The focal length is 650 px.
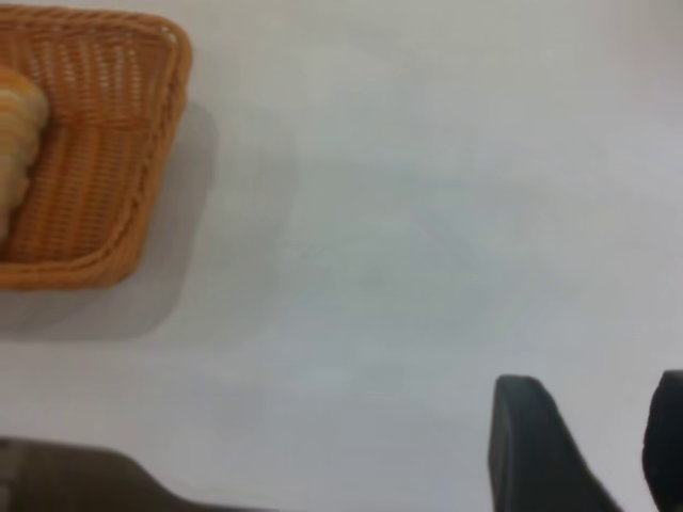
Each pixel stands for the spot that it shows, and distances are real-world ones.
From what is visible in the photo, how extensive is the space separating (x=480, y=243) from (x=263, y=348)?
0.172 m

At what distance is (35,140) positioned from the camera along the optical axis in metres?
0.449

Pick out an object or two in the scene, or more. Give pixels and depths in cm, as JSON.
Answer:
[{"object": "basket", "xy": [118, 160], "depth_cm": 47.5}, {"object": "bread", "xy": [16, 118], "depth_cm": 43.1}]

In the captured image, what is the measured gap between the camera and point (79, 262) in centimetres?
34.9

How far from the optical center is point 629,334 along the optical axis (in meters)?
0.442

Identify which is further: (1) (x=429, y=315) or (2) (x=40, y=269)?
(1) (x=429, y=315)

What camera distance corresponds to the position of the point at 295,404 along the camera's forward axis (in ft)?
1.352

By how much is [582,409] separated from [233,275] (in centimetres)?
24.6

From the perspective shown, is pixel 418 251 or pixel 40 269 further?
pixel 418 251

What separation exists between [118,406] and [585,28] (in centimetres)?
48.0

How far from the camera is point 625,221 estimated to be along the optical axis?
0.480 meters

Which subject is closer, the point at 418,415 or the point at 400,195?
the point at 418,415

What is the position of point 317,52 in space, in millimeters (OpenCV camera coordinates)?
(-16, -173, 540)

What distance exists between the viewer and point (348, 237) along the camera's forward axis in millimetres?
466

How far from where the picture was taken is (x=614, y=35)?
0.559 metres

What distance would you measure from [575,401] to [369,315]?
143 millimetres

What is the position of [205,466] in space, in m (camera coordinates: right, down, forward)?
(-0.079, 0.124, 0.395)

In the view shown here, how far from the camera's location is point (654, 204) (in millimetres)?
488
